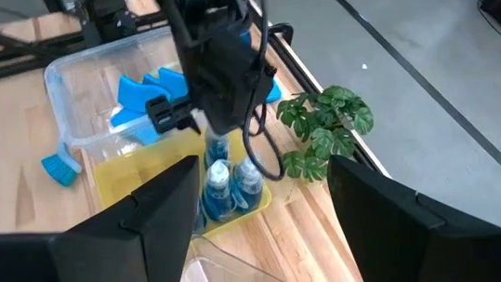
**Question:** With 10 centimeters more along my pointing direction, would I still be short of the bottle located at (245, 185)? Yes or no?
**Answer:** Yes

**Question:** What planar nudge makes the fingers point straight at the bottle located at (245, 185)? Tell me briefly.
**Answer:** Shift 0 centimeters to the left and 20 centimeters down.

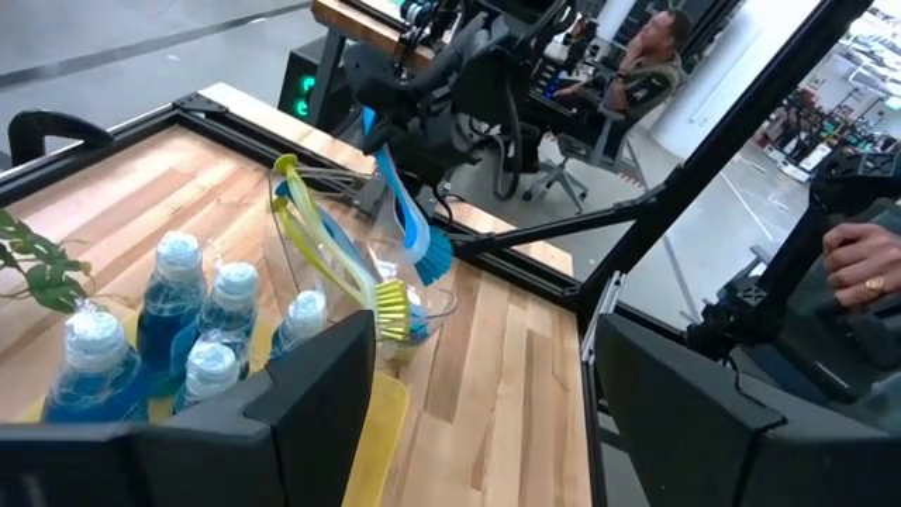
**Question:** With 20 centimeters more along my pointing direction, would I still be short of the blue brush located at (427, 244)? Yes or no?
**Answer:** Yes

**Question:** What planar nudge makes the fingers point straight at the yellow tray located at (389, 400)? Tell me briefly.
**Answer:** Shift 8 centimeters to the left and 24 centimeters down.

